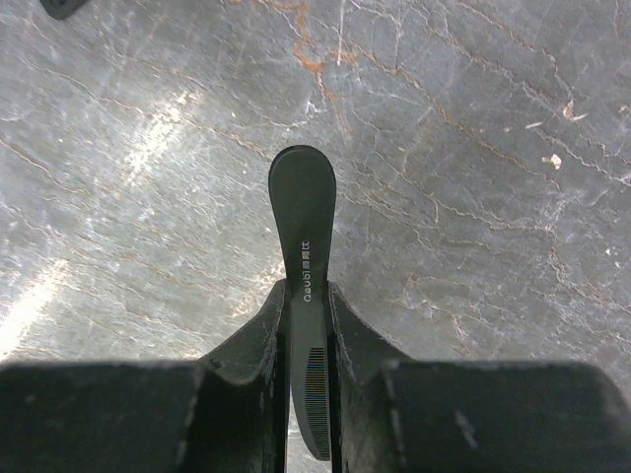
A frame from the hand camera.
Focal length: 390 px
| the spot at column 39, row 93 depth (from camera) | 7.6 in |
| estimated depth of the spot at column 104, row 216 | 8.4 in |
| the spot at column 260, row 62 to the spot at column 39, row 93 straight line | 4.4 in |
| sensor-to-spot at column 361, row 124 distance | 7.7 in |
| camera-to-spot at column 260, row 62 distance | 7.3 in |
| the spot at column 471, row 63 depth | 7.2 in |
